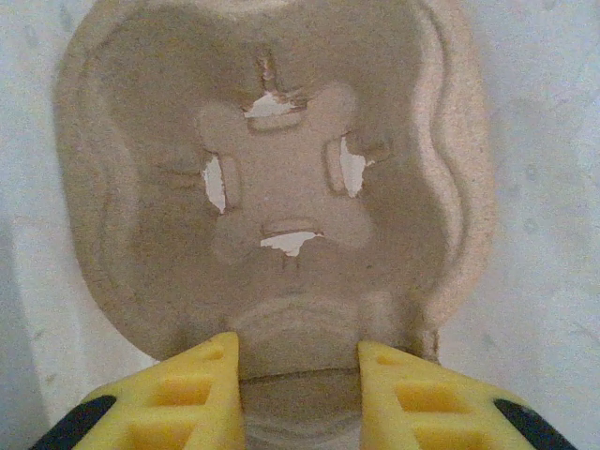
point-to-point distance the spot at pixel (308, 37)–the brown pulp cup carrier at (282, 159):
0.04 m
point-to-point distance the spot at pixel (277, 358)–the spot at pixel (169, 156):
0.07 m
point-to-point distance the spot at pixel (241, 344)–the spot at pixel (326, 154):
0.07 m
